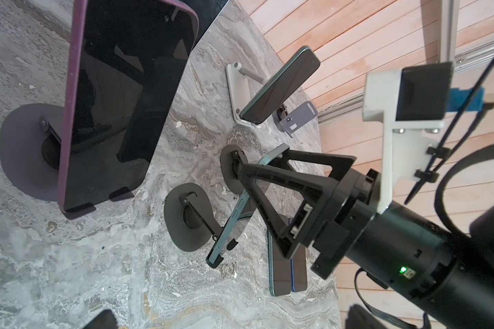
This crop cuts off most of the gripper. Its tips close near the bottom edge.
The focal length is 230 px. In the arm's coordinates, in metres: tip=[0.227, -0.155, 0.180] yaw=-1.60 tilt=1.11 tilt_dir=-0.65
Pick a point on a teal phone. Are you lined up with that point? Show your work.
Teal phone: at (234, 220)
Spot straight below the gripper: (75, 300)
Error right in the picture ≈ 0.111 m
Error up in the picture ≈ 0.069 m
Picture right, in the arm's axes = (cos(yaw), sin(yaw)) = (cos(-1.60), sin(-1.60)) = (-0.029, -1.000)
Picture up, in the arm's axes = (-sin(yaw), cos(yaw)) = (1.000, -0.029)
Move = error right · picture right + error up · picture up = 0.111 · (-0.029, -1.000) + 0.069 · (1.000, -0.029) = (0.066, -0.113) m
New position = tip + move = (0.227, -0.155) + (0.066, -0.113) = (0.293, -0.268) m
Distance to move = √(0.066² + (-0.113)²) = 0.131 m
Lined up (within 0.02 m)? 0.131 ≥ 0.02, so no
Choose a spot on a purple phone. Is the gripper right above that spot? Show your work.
Purple phone: at (124, 91)
Spot straight below the gripper: (75, 300)
Error right in the picture ≈ -0.035 m (as if seen from straight overhead; perspective puts the point's pixel right of the landing spot)
Error up in the picture ≈ 0.113 m
Picture right, in the arm's axes = (cos(yaw), sin(yaw)) = (cos(-1.60), sin(-1.60)) = (-0.029, -1.000)
Picture up, in the arm's axes = (-sin(yaw), cos(yaw)) = (1.000, -0.029)
Move = error right · picture right + error up · picture up = -0.035 · (-0.029, -1.000) + 0.113 · (1.000, -0.029) = (0.114, 0.032) m
New position = tip + move = (0.227, -0.155) + (0.114, 0.032) = (0.341, -0.123) m
Distance to move = √(0.114² + 0.032²) = 0.118 m
Lined up (within 0.02 m)? 0.118 ≥ 0.02, so no
